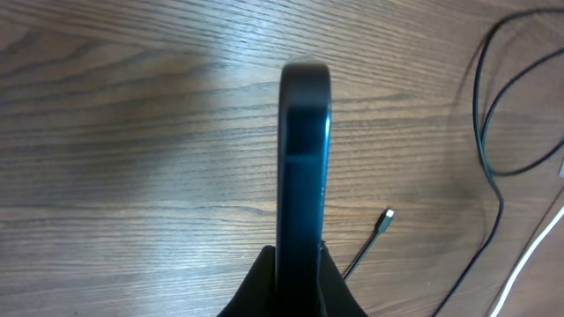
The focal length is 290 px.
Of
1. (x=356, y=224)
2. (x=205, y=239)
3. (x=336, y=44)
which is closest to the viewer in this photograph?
(x=336, y=44)

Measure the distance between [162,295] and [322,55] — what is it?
26.7 centimetres

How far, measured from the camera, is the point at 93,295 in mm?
249

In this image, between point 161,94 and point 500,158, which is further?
point 500,158

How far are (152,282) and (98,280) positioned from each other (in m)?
0.044

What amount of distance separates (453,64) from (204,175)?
27.1 centimetres

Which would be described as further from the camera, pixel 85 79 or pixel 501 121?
pixel 501 121

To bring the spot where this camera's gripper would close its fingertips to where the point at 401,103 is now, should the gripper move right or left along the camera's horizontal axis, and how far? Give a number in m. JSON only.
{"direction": "right", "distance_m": 0.120}

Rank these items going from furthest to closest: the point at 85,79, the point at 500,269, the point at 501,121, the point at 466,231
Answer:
1. the point at 500,269
2. the point at 466,231
3. the point at 501,121
4. the point at 85,79

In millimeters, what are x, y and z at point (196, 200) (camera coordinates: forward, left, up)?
(250, 76, -36)

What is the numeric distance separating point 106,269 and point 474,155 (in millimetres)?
417

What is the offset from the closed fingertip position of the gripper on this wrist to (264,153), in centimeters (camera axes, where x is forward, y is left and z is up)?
(16.1, 1.5, 3.8)

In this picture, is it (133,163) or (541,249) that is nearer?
(133,163)

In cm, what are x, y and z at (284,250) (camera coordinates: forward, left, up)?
(6.0, 0.0, -1.9)

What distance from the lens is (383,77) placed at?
0.270 meters

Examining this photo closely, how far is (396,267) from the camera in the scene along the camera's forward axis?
37.9 cm

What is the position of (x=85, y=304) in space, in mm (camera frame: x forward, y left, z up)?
(250, 174, -128)

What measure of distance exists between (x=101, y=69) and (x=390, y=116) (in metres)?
0.251

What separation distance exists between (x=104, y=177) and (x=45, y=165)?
0.123 feet

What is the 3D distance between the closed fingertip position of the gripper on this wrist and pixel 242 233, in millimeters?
191

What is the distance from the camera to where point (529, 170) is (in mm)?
403

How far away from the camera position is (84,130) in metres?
0.203

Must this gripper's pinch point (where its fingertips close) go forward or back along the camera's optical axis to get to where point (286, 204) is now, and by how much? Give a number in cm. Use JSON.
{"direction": "back", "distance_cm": 3.8}

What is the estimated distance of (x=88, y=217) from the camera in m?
0.225

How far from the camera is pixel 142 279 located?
10.23 inches

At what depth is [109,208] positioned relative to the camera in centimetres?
22.8

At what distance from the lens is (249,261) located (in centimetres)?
29.4
